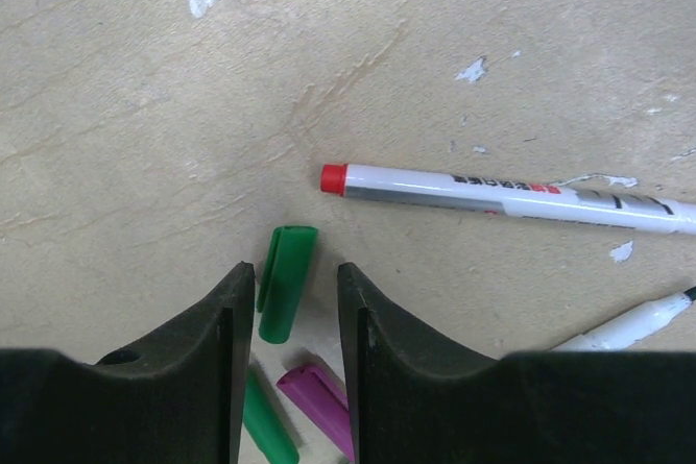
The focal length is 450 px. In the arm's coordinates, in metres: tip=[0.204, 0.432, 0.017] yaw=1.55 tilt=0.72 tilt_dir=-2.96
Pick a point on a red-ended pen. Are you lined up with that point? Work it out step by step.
Red-ended pen: pixel (517, 199)
Going straight down, the gripper lands at: (294, 272)
Offset right in the picture ≈ 0.067 m
Offset up in the picture ≈ 0.026 m
Picture right, in the arm's axes = (cos(yaw), sin(yaw)) = (cos(1.55), sin(1.55)) = (0.021, 1.000)
Picture up, in the arm's axes = (-sin(yaw), cos(yaw)) = (-1.000, 0.021)
Move = offset right * picture right + offset up * picture up = 0.067 * (0.021, 1.000) + 0.026 * (-1.000, 0.021) = (-0.025, 0.068) m
Target = tip + move = (0.204, 0.432) + (-0.025, 0.068) = (0.179, 0.500) m
Distance to move = sqrt((-0.025)^2 + 0.068^2) = 0.072 m
Lined up (within 0.02 m)? 0.072 >= 0.02, so no
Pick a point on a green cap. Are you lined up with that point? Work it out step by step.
Green cap: pixel (287, 283)
Going straight down, the gripper lands at: (294, 272)
Offset right in the picture ≈ -0.002 m
Offset up in the picture ≈ -0.004 m
Picture right, in the arm's axes = (cos(yaw), sin(yaw)) = (cos(1.55), sin(1.55)) = (0.021, 1.000)
Picture up, in the arm's axes = (-sin(yaw), cos(yaw)) = (-1.000, 0.021)
Move = offset right * picture right + offset up * picture up = -0.002 * (0.021, 1.000) + (-0.004) * (-1.000, 0.021) = (0.004, -0.002) m
Target = tip + move = (0.204, 0.432) + (0.004, -0.002) = (0.208, 0.430) m
Distance to move = sqrt(0.004^2 + (-0.002)^2) = 0.004 m
Lined up (within 0.02 m)? 0.004 < 0.02, so yes
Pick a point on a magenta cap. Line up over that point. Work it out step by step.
Magenta cap: pixel (318, 401)
Going straight down, the gripper lands at: (294, 272)
Offset right in the picture ≈ 0.009 m
Offset up in the picture ≈ -0.047 m
Picture right, in the arm's axes = (cos(yaw), sin(yaw)) = (cos(1.55), sin(1.55)) = (0.021, 1.000)
Picture up, in the arm's axes = (-sin(yaw), cos(yaw)) = (-1.000, 0.021)
Move = offset right * picture right + offset up * picture up = 0.009 * (0.021, 1.000) + (-0.047) * (-1.000, 0.021) = (0.047, 0.008) m
Target = tip + move = (0.204, 0.432) + (0.047, 0.008) = (0.251, 0.440) m
Distance to move = sqrt(0.047^2 + 0.008^2) = 0.048 m
Lined up before moving (within 0.02 m)? 0.048 >= 0.02, so no
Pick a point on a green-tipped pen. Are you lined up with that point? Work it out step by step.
Green-tipped pen: pixel (642, 318)
Going straight down, the gripper lands at: (294, 272)
Offset right in the picture ≈ 0.106 m
Offset up in the picture ≈ -0.010 m
Picture right, in the arm's axes = (cos(yaw), sin(yaw)) = (cos(1.55), sin(1.55)) = (0.021, 1.000)
Picture up, in the arm's axes = (-sin(yaw), cos(yaw)) = (-1.000, 0.021)
Move = offset right * picture right + offset up * picture up = 0.106 * (0.021, 1.000) + (-0.010) * (-1.000, 0.021) = (0.012, 0.106) m
Target = tip + move = (0.204, 0.432) + (0.012, 0.106) = (0.216, 0.538) m
Distance to move = sqrt(0.012^2 + 0.106^2) = 0.107 m
Lined up (within 0.02 m)? 0.107 >= 0.02, so no
